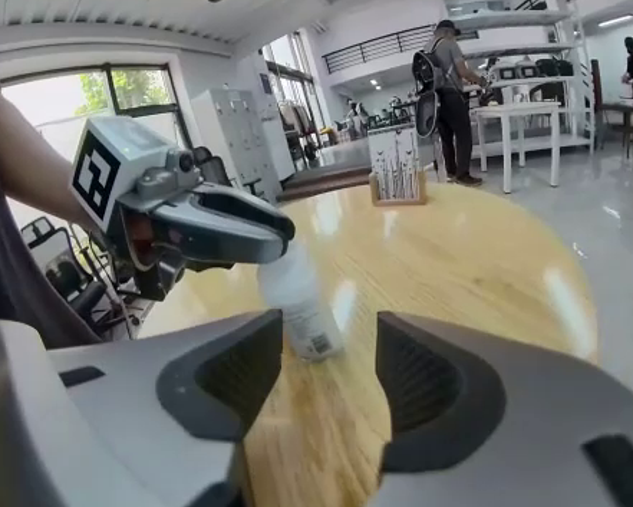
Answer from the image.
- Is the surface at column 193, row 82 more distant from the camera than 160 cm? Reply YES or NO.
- YES
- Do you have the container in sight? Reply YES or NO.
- YES
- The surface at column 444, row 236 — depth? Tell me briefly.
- About 26.6 cm from the camera.
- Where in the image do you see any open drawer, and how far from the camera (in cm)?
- I'd need a view that shows the open drawer, and this one doesn't.
